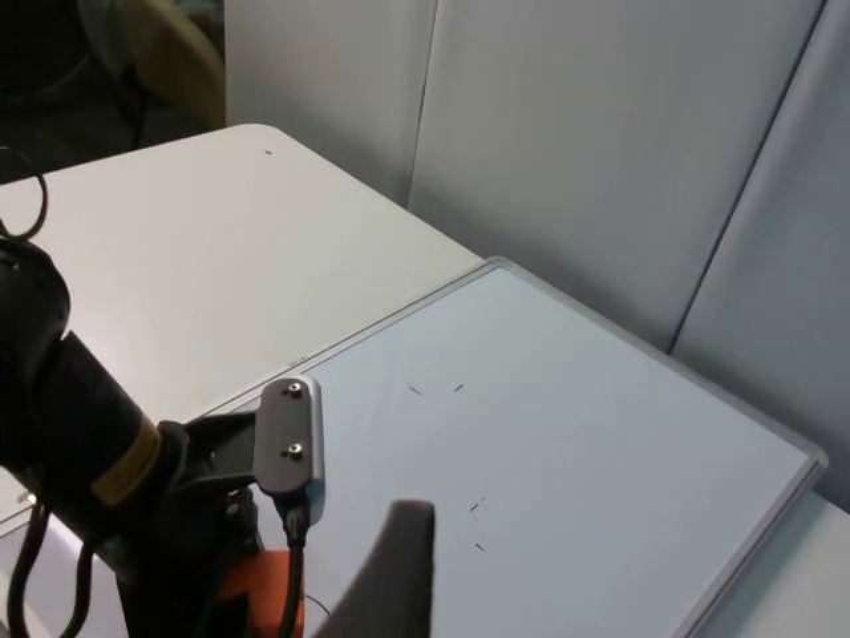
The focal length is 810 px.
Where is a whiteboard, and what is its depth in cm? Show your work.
Pixel: (606, 491)
Edges: (302, 364), (708, 609)
Apparent size = √((708 - 302)² + (609 - 364)²) = 474 px
True size ≈ 38.7 cm
Distance = focal length × true size / apparent size = 810 × 38.7 / 474 = 66.1 cm
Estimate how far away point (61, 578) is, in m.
0.54
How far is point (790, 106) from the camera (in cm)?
67.3
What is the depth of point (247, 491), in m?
0.43
